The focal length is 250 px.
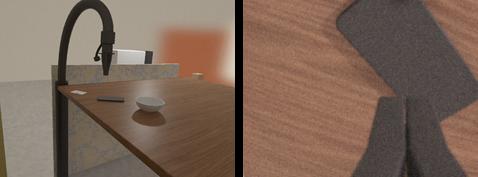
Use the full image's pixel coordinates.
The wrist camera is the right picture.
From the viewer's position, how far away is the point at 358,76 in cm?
23.4

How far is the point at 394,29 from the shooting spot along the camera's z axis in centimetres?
19.6

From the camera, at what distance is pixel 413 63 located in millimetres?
210

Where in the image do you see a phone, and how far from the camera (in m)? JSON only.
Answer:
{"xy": [409, 47], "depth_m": 0.203}

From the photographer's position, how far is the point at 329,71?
235 mm

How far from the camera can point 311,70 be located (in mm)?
237

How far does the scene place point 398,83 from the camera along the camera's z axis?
0.222m
